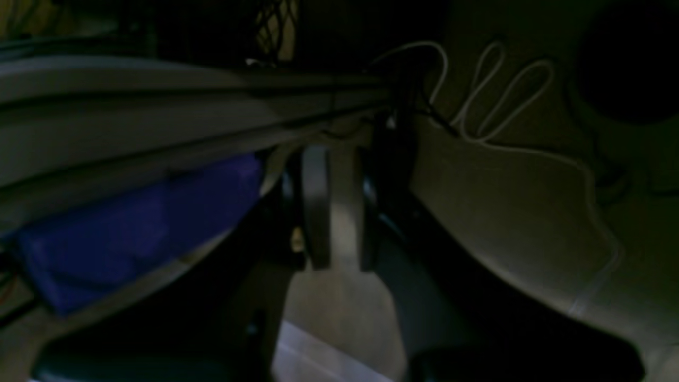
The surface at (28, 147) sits 0.110 metres from the camera.
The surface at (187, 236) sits 0.171 metres from the camera.
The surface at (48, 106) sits 0.113 metres from the camera.
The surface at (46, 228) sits 0.115 metres from the camera.
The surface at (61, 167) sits 0.120 metres from the camera.
